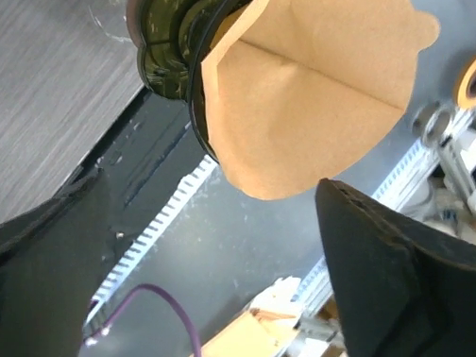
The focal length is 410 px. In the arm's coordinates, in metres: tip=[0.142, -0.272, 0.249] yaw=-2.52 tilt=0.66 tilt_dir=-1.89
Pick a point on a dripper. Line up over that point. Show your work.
Dripper: at (172, 17)
Spot straight below the gripper: (59, 31)
Offset right in the picture ≈ 0.031 m
Offset up in the picture ≈ 0.037 m
Picture right, in the arm's axes = (cos(yaw), sin(yaw)) = (cos(-2.52), sin(-2.52)) = (-0.813, -0.582)
Picture up, in the arm's axes = (-sin(yaw), cos(yaw)) = (0.582, -0.813)
Move = offset right × picture right + offset up × picture up = 0.031 × (-0.813, -0.582) + 0.037 × (0.582, -0.813) = (-0.004, -0.048) m
Target = tip + move = (0.142, -0.272) + (-0.004, -0.048) = (0.138, -0.320) m
Length of the move = √((-0.004)² + (-0.048)²) = 0.048 m
Lined up before the move (within 0.02 m)? 0.048 ≥ 0.02, so no
